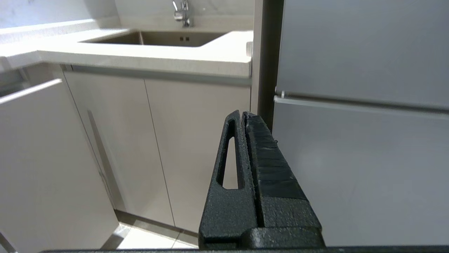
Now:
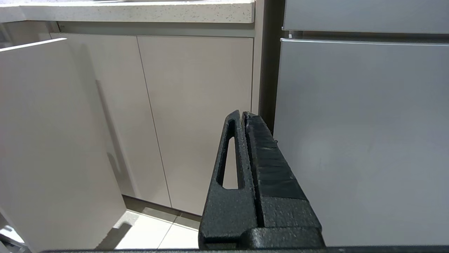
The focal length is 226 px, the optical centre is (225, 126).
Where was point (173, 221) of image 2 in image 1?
[176, 238]
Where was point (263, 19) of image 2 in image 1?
[259, 73]
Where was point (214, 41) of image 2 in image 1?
[215, 89]
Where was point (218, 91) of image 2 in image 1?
[218, 130]
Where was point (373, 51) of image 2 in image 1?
[354, 115]
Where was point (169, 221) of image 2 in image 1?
[172, 238]
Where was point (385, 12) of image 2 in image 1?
[363, 85]
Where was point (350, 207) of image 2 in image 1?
[338, 238]
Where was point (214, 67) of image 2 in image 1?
[215, 110]
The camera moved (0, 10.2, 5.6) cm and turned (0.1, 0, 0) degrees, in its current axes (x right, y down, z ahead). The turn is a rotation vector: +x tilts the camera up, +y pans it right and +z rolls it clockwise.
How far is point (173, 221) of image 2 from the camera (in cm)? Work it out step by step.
Match in image 1: (176, 238)
Lens distortion: small
Without the rotation = (176, 238) rotated by (-0.1, 0, 0) degrees = (176, 238)
Disparity in y = 238 − 221 = 17 px
Pixels from centre = 238 − 126 = 112 px
Depth = (focal length × move down − pixels from centre × move ahead) / disparity = (226 × 10.2 − 112 × 5.6) / 17 = (2305.2 − 627.2) / 17 = 1678 / 17 = 98.7 cm
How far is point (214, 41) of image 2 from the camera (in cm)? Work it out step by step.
Match in image 1: (215, 89)
Lens distortion: small
Without the rotation = (215, 89) rotated by (-0.1, 0, 0) degrees = (215, 89)
Disparity in y = 89 − 41 = 48 px
Pixels from centre = 89 − 126 = -37 px
Depth = (focal length × move down − pixels from centre × move ahead) / disparity = (226 × 10.2 − (-37) × 5.6) / 48 = (2305.2 − (-207.2)) / 48 = 2512.4 / 48 = 52.3 cm
